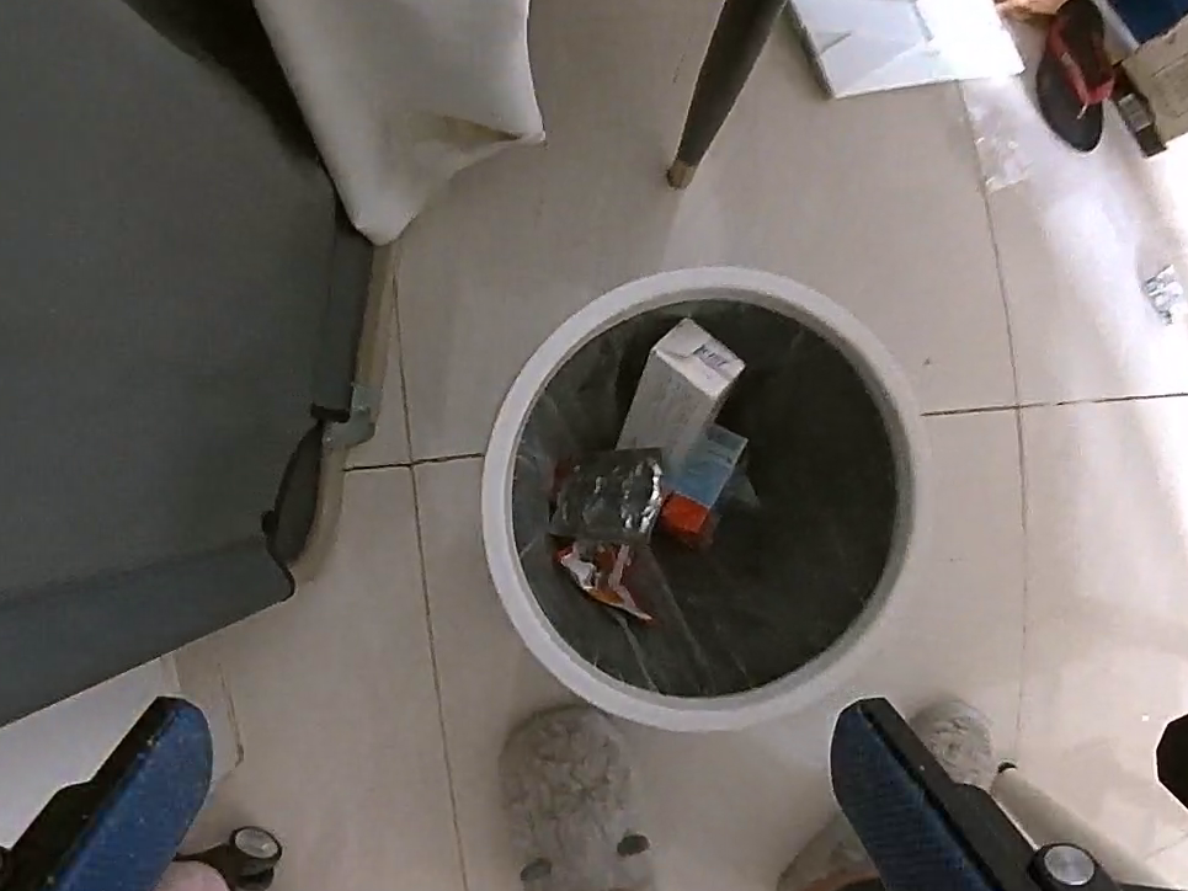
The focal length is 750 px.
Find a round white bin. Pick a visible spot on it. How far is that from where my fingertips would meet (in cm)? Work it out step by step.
Where the fingertips would meet: at (520, 673), depth: about 13.1 cm
Round white bin: at (802, 579), depth: about 47.7 cm
Ahead = object depth - fingertip depth = 47.7 - 13.1 = 34.6 cm
Right of the fingertips: about 18.9 cm
Down from the fingertips: about 3.3 cm
Straight-line distance = sqrt(ahead^2 + right^2 + down^2) = sqrt(34.6^2 + 18.9^2 + 3.3^2) = 39.6 cm
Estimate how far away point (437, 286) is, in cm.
65.9
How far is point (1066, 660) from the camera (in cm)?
63.3
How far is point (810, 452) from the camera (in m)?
0.49
